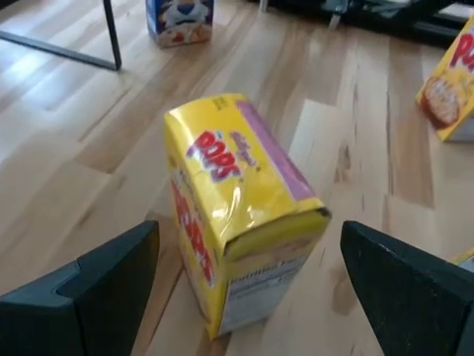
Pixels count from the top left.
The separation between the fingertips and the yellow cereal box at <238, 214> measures 1 cm.
